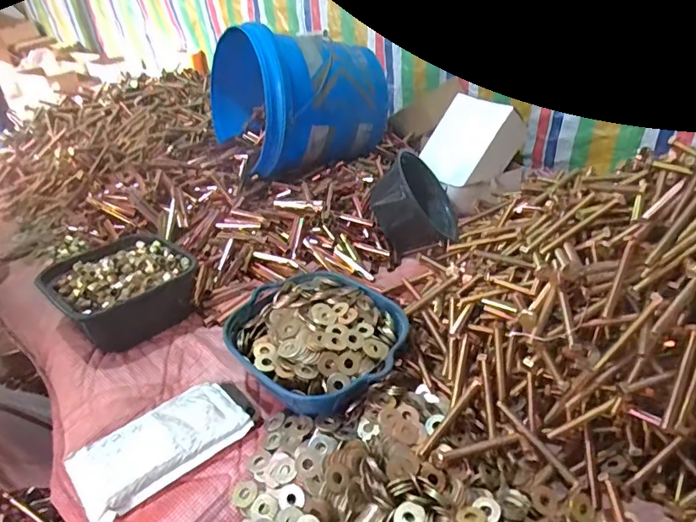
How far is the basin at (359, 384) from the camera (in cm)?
57.9
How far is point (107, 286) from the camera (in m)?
0.637
